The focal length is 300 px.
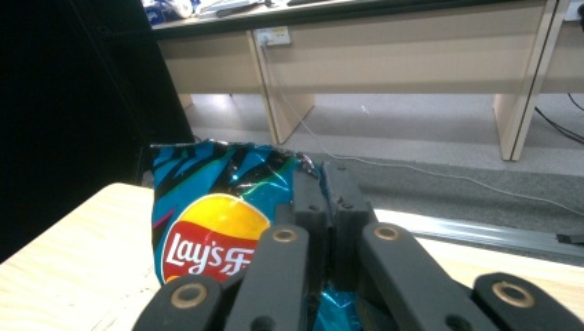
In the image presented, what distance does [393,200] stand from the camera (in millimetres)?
1312

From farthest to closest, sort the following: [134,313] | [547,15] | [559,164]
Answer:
[559,164] → [547,15] → [134,313]

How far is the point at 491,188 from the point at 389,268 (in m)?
1.454

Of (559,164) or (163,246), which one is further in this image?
(559,164)

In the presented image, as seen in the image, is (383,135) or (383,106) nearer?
(383,135)

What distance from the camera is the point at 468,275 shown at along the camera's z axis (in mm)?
301

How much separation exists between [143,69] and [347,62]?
0.884 m

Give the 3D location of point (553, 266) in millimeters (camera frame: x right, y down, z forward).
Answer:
(256, 99, 292)

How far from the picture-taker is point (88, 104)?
1231mm

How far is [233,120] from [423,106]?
4.354 ft

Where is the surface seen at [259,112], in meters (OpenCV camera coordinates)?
(-0.246, -0.409, 2.283)

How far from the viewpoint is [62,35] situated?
111.6 cm

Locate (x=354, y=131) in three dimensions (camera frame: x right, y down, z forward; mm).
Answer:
(379, -209, 1815)

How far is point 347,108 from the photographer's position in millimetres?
2086

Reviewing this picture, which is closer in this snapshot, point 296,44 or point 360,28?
point 360,28

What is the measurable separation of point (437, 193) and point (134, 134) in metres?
1.396

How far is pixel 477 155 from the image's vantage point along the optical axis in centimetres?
144.8

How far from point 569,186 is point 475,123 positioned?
0.586 metres

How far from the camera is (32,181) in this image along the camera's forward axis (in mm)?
1099

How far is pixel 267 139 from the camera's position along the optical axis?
6.262 feet

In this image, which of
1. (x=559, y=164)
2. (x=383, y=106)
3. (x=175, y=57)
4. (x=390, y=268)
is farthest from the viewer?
(x=383, y=106)

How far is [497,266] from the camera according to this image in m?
0.302

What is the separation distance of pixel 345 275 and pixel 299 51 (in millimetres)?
1460
